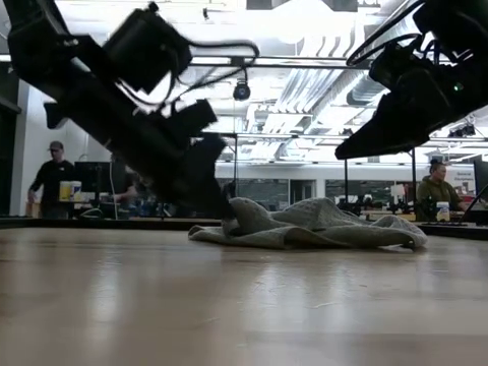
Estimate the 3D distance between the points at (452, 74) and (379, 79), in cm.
7.9
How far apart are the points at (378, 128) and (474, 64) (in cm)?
11.2
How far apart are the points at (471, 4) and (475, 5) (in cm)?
0.4
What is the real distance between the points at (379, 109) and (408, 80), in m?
0.062
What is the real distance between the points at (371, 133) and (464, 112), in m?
0.097
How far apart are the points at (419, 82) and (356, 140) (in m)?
0.094
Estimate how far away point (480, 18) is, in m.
0.340
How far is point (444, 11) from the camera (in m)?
0.354
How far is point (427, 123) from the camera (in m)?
0.300
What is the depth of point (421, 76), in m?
0.302
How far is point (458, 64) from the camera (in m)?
0.360
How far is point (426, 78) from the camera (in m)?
0.301
